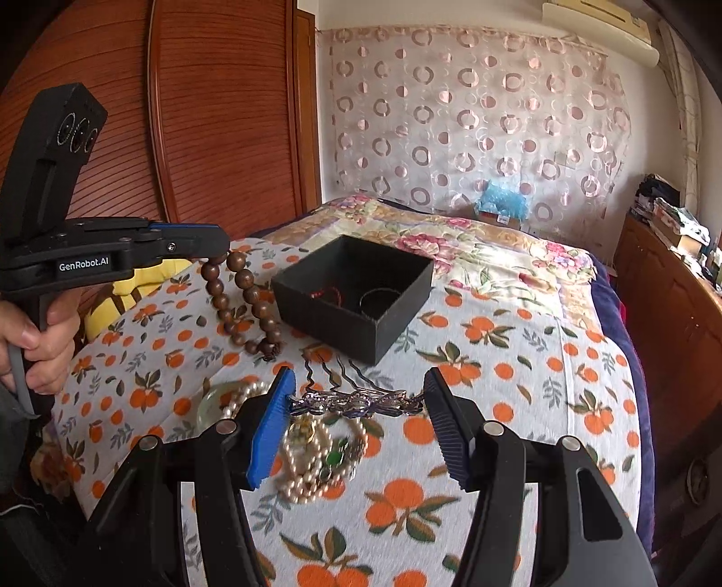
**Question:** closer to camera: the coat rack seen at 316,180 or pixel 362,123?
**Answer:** No coat rack visible

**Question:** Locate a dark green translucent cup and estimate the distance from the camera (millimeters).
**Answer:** Not in frame

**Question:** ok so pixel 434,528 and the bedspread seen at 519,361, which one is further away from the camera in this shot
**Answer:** The bedspread seen at 519,361

